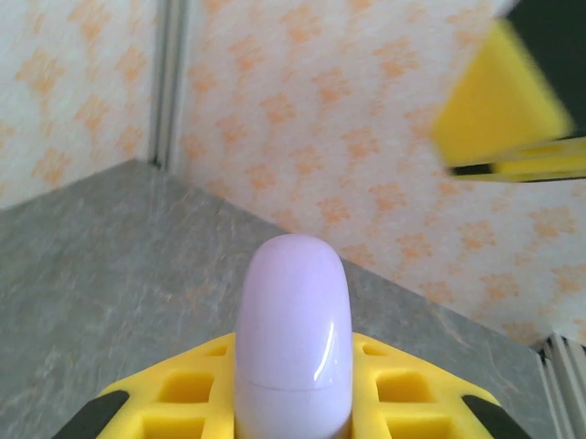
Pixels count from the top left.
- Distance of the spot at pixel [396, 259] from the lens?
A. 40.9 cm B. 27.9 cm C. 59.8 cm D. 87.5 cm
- C
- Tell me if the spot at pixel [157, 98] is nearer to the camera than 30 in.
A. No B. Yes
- B
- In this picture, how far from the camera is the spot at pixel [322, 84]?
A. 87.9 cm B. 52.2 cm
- B
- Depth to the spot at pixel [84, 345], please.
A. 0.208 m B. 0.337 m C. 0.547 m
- B
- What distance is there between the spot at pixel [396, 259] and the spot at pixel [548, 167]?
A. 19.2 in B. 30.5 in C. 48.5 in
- A
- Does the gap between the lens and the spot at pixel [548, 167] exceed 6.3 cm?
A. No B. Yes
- B
